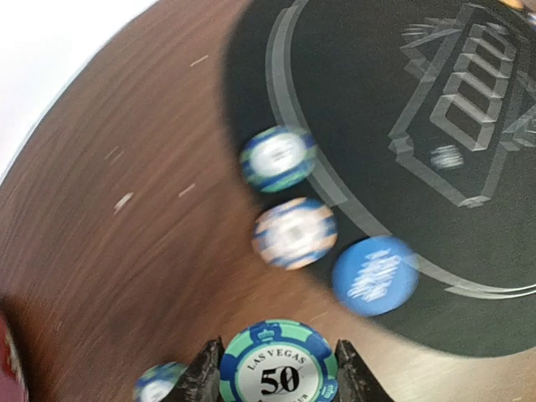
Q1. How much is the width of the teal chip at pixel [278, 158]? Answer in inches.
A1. 2.2 in

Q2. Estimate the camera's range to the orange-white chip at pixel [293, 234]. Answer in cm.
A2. 17.0 cm

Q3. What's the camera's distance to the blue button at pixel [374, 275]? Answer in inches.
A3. 6.6 in

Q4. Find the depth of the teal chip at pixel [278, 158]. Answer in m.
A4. 0.182 m

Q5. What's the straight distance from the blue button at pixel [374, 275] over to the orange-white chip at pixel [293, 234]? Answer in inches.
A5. 2.3 in

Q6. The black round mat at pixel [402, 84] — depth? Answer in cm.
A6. 20.1 cm

